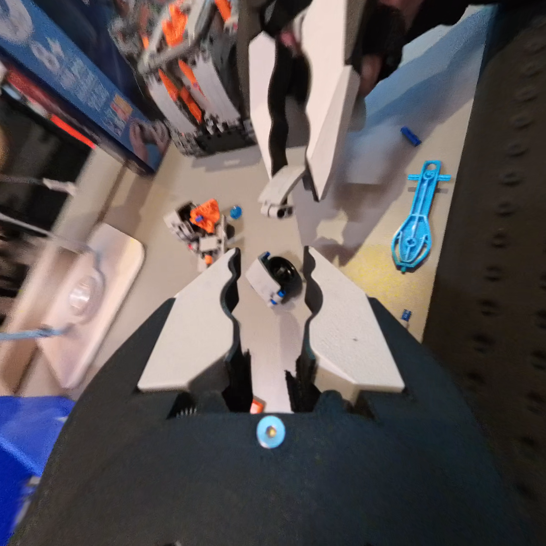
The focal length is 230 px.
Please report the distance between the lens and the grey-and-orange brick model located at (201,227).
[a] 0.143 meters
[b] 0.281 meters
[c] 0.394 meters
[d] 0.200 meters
[b] 0.281 meters
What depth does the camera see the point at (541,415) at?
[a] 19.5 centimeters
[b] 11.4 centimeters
[b] 11.4 centimeters
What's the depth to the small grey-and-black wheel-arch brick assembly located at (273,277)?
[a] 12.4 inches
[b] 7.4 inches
[b] 7.4 inches
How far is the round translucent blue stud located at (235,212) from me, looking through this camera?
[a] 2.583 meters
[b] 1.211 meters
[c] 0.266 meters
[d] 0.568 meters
[c] 0.266 meters
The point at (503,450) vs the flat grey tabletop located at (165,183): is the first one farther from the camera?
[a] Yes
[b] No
[b] No
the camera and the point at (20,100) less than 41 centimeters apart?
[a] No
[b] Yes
[a] No
